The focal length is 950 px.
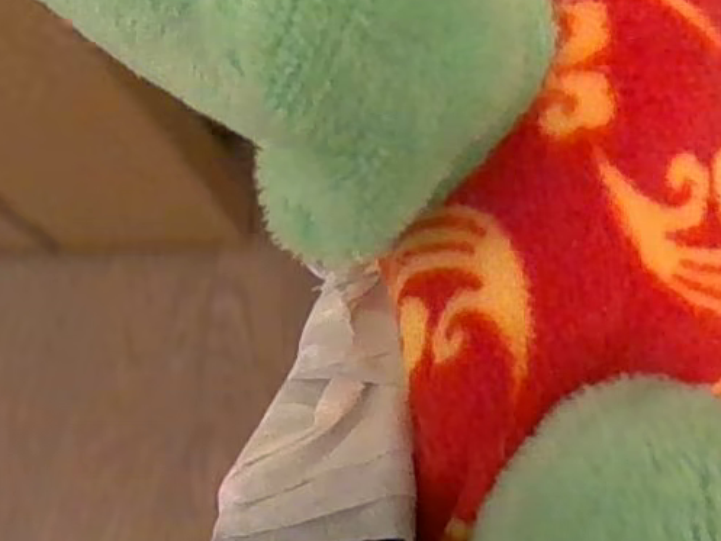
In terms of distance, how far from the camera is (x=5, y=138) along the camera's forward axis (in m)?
0.602

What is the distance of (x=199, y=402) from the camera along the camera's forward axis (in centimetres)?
77.8

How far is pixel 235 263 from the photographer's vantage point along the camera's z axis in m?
0.812

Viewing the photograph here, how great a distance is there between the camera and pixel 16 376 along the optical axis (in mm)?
811

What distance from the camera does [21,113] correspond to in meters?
0.571

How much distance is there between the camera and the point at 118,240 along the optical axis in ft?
2.596

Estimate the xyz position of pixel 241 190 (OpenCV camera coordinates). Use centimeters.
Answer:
(-9.2, -6.3, 75.9)

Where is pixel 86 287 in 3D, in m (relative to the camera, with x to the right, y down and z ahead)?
(-0.232, 0.015, 0.827)

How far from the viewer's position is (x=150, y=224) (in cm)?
75.1

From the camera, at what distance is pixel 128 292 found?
818mm

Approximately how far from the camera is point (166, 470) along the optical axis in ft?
2.509
